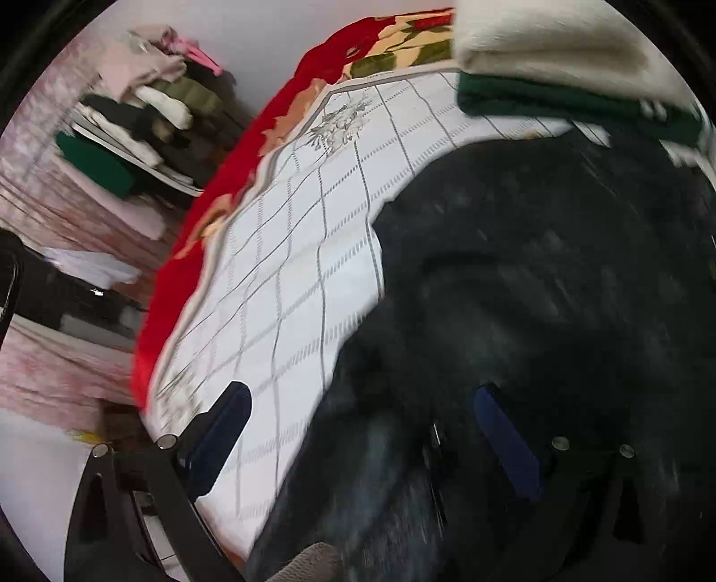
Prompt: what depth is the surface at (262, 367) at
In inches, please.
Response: 10.6 inches

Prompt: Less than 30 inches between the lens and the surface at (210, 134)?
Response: No

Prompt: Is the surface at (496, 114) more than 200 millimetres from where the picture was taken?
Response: Yes

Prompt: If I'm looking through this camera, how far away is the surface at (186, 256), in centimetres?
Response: 42.3 centimetres

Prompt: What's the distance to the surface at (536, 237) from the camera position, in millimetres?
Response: 161 millimetres

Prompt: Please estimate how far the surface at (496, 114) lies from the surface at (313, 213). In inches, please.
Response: 10.3 inches

